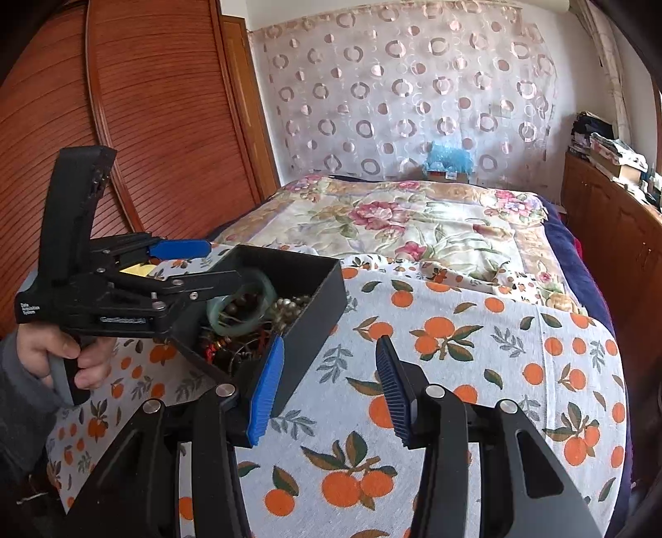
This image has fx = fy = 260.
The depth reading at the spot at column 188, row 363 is 223 millimetres.
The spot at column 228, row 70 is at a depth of 899 millimetres.
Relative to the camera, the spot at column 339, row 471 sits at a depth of 133 millimetres.
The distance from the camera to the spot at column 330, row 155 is 1981 millimetres.
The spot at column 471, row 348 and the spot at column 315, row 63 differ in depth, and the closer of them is the spot at column 471, row 348.
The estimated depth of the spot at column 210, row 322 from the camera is 222 millimetres.
